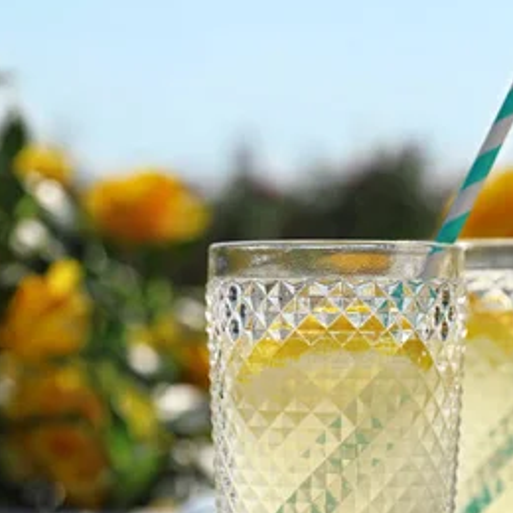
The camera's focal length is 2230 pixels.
Q: What is the real-world size of the glass rim at (332, 245) at its longest? No need to be exact.
A: 8cm.
Q: How far apart, point to point, are the lemon slice in drink at (336, 342) and the clear textured glass at (334, 450)? No need to be exact.
A: 3cm.
